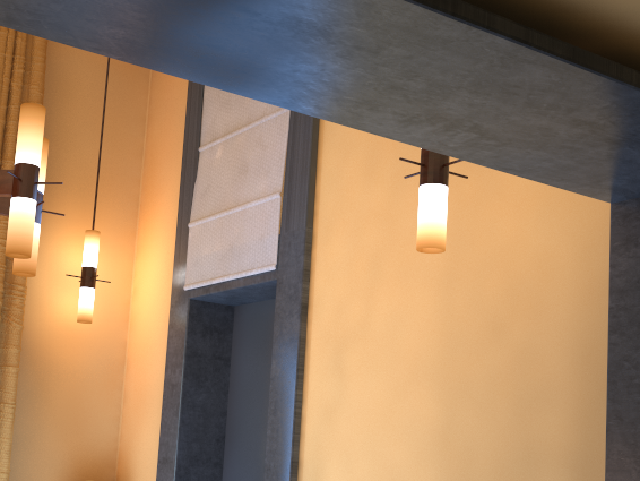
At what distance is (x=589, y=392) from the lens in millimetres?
3149

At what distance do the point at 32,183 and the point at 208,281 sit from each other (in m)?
1.85

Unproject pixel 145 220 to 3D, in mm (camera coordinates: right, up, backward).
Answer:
(-1060, 125, -6052)

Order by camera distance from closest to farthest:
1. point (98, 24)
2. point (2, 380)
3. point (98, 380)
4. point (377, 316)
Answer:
point (98, 24) < point (377, 316) < point (2, 380) < point (98, 380)

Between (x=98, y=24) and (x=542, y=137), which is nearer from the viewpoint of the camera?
(x=98, y=24)

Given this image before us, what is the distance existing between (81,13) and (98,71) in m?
4.40

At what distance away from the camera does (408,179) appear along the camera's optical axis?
13.3 feet

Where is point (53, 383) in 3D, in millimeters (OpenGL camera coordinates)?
(-1534, -818, -5644)

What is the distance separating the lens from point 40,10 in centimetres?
187

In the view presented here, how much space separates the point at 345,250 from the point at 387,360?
583 millimetres

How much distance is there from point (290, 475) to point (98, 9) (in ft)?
9.33

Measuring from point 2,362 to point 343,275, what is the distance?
85.1 inches

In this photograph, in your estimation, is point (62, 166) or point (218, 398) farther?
point (62, 166)

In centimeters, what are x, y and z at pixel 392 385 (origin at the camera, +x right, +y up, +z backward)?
(28, -56, -391)

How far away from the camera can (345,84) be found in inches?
84.9

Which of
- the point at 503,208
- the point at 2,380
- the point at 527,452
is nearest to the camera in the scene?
the point at 527,452

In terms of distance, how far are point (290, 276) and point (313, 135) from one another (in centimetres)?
65

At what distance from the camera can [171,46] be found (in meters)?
2.00

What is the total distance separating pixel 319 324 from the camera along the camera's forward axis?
4383mm

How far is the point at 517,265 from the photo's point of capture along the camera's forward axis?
3.50 metres

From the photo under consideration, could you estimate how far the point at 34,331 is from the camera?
563 cm

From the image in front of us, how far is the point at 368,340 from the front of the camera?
13.4ft

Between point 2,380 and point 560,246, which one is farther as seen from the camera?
point 2,380
